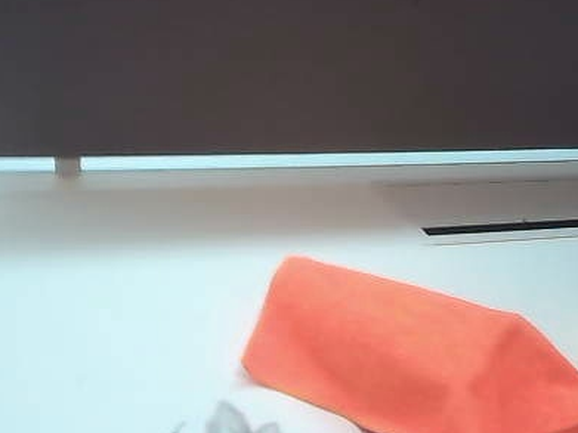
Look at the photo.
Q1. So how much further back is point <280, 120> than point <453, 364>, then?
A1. 0.265m

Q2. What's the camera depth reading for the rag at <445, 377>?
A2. 0.388m

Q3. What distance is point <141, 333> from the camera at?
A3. 0.465m

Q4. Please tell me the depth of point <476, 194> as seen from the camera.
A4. 0.723m

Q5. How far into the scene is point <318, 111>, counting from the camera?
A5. 0.669m

